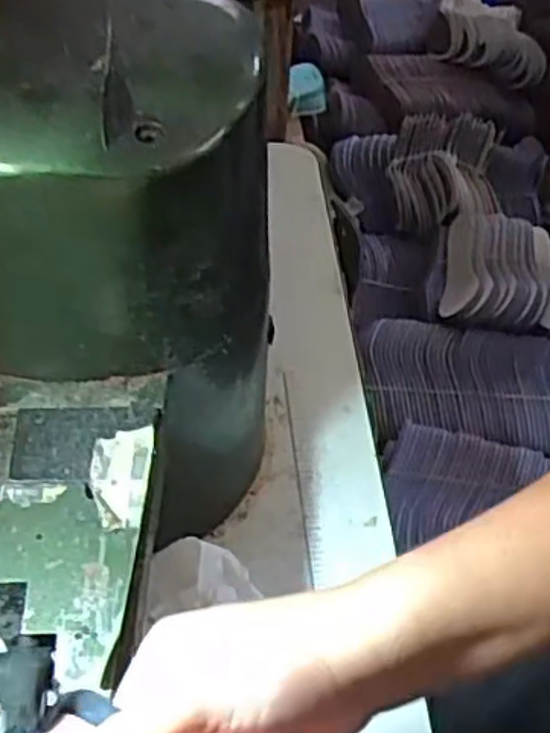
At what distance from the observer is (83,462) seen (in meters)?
0.422

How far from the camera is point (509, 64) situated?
1959 mm

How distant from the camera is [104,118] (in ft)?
1.228

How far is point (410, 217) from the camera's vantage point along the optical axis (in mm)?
1560

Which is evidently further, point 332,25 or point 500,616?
point 332,25

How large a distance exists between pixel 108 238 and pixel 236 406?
23.7cm

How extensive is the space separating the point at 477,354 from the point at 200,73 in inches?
41.12

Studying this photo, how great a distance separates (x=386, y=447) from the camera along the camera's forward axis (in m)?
1.343

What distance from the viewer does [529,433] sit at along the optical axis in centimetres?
127.1

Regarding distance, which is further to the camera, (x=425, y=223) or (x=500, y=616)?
(x=425, y=223)

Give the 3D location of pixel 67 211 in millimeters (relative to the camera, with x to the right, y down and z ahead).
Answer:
(-91, -68, 383)

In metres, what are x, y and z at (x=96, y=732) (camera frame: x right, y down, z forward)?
(-0.069, 0.142, 0.325)

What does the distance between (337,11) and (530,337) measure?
44.34 inches

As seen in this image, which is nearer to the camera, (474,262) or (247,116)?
(247,116)

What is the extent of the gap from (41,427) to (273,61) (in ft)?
1.926

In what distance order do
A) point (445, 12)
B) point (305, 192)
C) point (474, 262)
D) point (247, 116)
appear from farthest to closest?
1. point (445, 12)
2. point (474, 262)
3. point (305, 192)
4. point (247, 116)

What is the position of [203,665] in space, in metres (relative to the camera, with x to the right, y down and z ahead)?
(-0.027, 0.113, 0.318)

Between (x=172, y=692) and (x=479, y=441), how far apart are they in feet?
3.235

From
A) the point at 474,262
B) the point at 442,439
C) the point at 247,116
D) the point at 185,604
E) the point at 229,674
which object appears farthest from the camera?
the point at 474,262

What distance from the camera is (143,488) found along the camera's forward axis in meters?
0.417

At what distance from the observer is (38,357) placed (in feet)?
1.466

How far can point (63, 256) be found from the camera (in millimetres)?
399

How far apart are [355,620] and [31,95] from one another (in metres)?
0.256
